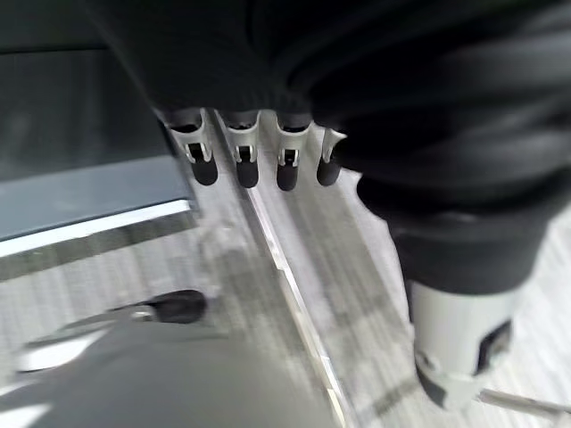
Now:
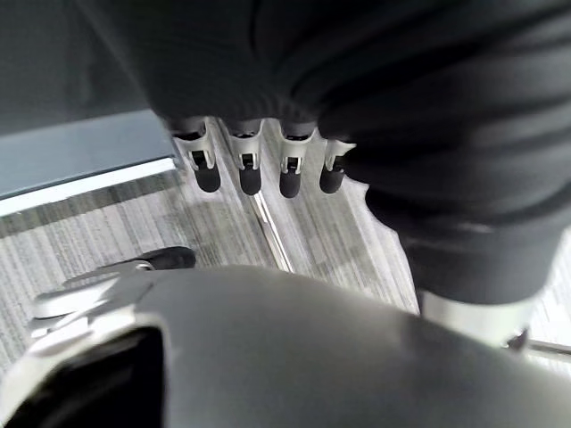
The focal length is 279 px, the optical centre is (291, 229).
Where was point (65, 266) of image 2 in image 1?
[76, 307]
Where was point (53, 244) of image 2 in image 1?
[67, 285]
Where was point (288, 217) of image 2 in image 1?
[304, 260]
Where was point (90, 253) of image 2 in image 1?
[102, 295]
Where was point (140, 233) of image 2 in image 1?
[152, 274]
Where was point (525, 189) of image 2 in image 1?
moved
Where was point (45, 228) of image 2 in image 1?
[60, 269]
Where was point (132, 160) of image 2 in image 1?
[148, 202]
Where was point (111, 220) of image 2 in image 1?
[126, 262]
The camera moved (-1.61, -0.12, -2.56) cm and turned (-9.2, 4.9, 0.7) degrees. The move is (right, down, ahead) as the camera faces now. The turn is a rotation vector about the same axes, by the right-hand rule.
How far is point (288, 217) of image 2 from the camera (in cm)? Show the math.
In image 1: (304, 260)
Lens distortion: small
Without the rotation = (304, 260) rotated by (9.2, -4.9, -0.7) degrees = (280, 215)
Parallax in x = 280 - 288 = -8 px, too small to triangulate
Depth by eye: about 67.2 cm
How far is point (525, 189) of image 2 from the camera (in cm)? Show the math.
In image 1: it moved, so can't triangulate
Depth by eye: about 5.4 cm
